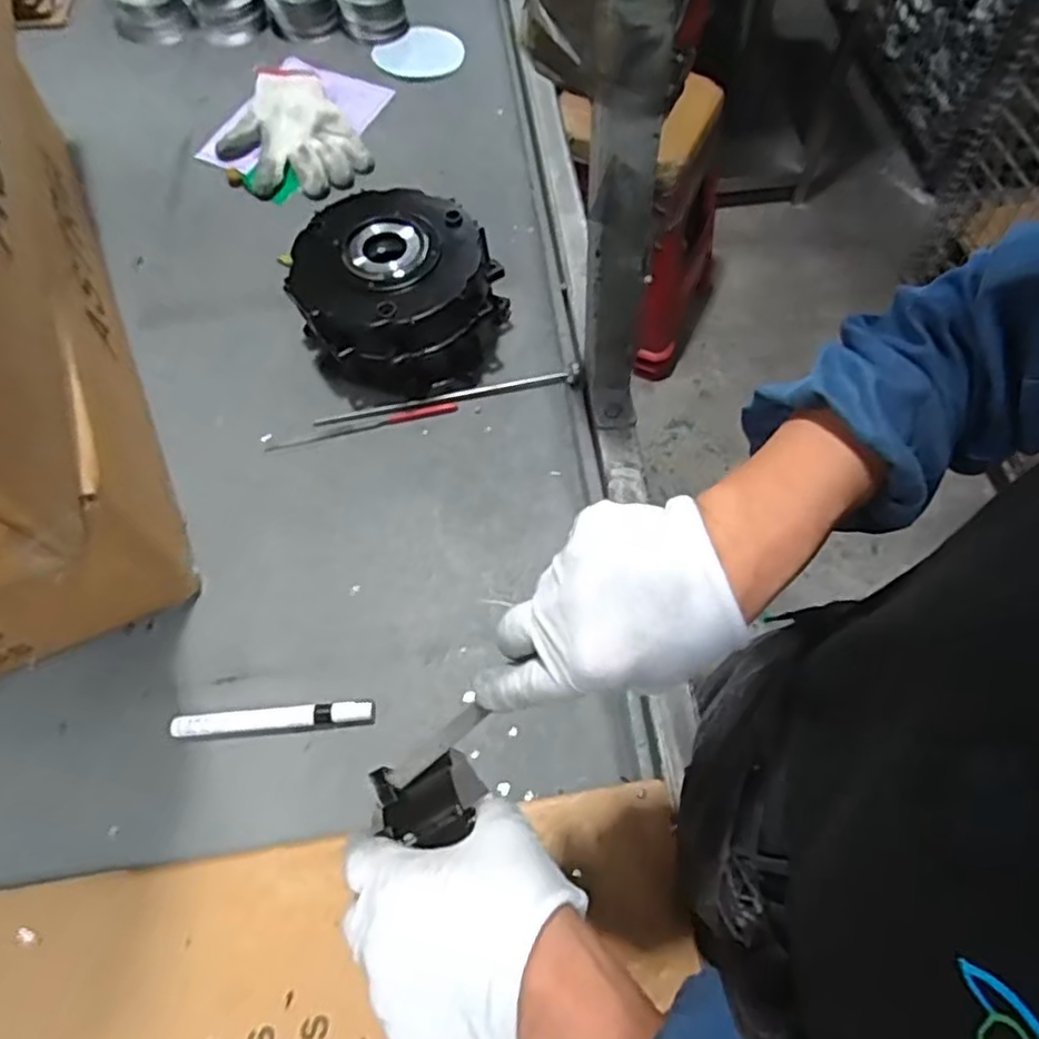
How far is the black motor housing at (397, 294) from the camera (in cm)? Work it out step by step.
Edge pixels: (289, 298), (507, 300)
Real size across the line of sight ≈ 20.8 cm
Size in pixels = √((507 − 289)² + (300 − 298)²) = 218 px
Focal length ≈ 710 px
Distance from the camera = focal length × real size / size in pixels = 710 × 20.8 / 218 = 67.7 cm
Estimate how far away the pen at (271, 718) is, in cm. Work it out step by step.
Edge pixels: (168, 729), (375, 712)
Real size across the line of sight ≈ 15.8 cm
Size in pixels = √((375 − 168)² + (729 − 712)²) = 208 px
Distance from the camera = focal length × real size / size in pixels = 710 × 15.8 / 208 = 53.9 cm
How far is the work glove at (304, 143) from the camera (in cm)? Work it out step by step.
Edge pixels: (215, 150), (370, 150)
Real size across the line of sight ≈ 18.3 cm
Size in pixels = 370 − 215 = 155 px
Distance from the camera = focal length × real size / size in pixels = 710 × 18.3 / 155 = 83.8 cm
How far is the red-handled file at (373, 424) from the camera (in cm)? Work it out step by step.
Edge pixels: (266, 445), (459, 402)
Real size across the line of sight ≈ 18.8 cm
Size in pixels = √((459 − 266)² + (445 − 402)²) = 198 px
Distance from the camera = focal length × real size / size in pixels = 710 × 18.8 / 198 = 67.4 cm
